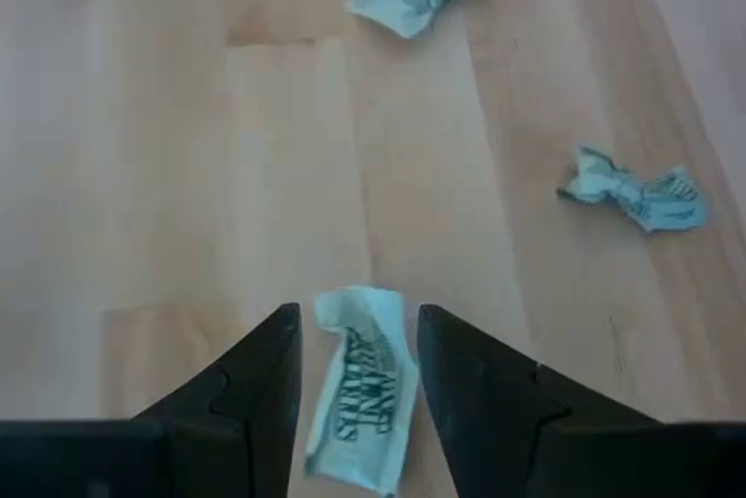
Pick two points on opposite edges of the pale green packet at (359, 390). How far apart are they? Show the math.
Actual span ≈ 2.6 cm
Edges: (324, 388), (414, 394)
Span in pixels = √((414 - 324)² + (394 - 388)²) = 90 px
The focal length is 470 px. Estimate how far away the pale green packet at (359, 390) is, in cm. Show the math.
Depth = focal length · actual span / span in pixels = 470 · 2.6 / 90 = 13.6 cm
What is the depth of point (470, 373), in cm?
7.7
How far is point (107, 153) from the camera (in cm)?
16.0
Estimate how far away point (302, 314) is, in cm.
14.5
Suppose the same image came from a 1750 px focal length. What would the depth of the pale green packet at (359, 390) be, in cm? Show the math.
Depth = focal length · actual span / span in pixels = 1750 · 2.6 / 90 = 50.6 cm
